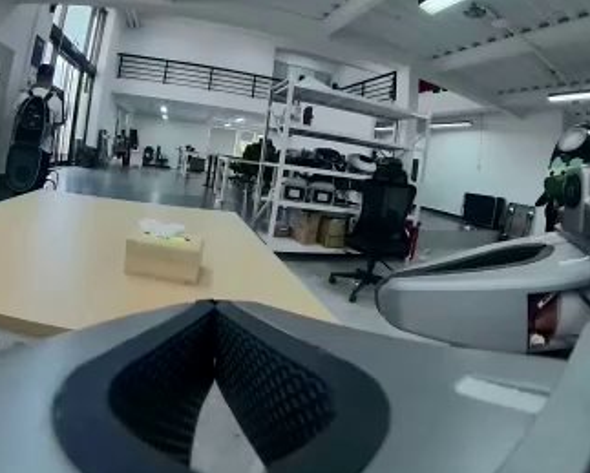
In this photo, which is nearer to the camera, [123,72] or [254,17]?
[254,17]

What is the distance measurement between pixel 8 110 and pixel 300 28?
3649 mm

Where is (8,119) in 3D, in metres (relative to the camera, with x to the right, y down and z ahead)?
(-3.227, -1.196, 1.850)

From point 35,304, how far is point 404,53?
14.314 ft

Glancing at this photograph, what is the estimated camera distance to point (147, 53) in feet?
12.036

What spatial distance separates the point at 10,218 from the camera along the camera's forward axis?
53.6 cm

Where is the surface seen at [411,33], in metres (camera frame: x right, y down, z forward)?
(1.585, -2.327, 2.830)

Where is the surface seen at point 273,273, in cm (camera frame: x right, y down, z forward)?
(-5.3, 9.2, 70.8)

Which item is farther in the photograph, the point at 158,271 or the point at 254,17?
the point at 254,17

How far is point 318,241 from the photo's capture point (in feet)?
9.985

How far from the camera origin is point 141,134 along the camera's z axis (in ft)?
14.494

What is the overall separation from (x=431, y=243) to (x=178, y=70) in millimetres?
5194

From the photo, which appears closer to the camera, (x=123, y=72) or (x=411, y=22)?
(x=411, y=22)

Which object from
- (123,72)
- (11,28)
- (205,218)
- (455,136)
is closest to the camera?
(205,218)

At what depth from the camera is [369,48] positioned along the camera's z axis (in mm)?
3063

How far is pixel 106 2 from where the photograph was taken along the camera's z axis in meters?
1.696

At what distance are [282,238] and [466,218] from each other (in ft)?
15.300

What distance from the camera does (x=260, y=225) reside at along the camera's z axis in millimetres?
3147

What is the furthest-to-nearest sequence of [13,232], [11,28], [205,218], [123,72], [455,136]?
[455,136]
[123,72]
[11,28]
[205,218]
[13,232]

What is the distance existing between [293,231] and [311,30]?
235.2 centimetres

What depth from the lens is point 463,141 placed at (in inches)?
220.49

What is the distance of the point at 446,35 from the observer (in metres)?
2.752

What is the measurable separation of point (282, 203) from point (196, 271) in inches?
84.10
